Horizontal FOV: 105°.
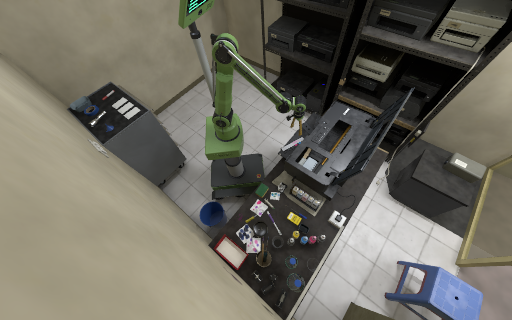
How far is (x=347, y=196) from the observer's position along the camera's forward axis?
1450 millimetres

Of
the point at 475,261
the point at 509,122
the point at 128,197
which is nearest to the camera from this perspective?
the point at 128,197

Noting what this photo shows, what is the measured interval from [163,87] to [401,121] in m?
3.00

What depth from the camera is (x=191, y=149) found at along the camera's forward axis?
2.66 meters

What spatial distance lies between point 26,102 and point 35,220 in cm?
91.5

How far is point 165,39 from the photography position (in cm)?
255.5

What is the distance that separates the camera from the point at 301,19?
2333mm

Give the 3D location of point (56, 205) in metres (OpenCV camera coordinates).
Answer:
(-0.342, 0.078, 0.338)

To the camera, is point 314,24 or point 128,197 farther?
point 314,24

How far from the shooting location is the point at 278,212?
143.8 centimetres

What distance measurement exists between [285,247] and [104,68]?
2.64 metres

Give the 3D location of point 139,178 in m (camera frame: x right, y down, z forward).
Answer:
(-0.964, 0.153, 1.631)

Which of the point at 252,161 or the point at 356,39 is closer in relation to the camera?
the point at 356,39

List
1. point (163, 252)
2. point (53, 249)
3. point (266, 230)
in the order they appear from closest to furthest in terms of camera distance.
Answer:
point (53, 249) → point (163, 252) → point (266, 230)

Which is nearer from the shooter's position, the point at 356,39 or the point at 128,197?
the point at 128,197

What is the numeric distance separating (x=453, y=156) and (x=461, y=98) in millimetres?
652

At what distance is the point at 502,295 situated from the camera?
1.65 meters

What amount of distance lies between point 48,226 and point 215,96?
1.08 meters

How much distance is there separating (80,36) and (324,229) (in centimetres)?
281.5

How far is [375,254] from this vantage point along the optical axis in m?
1.88

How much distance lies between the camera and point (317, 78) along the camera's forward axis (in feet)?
9.11

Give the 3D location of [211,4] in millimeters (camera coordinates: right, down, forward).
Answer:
(-236, -823, 1044)

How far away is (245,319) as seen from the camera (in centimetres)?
61.0
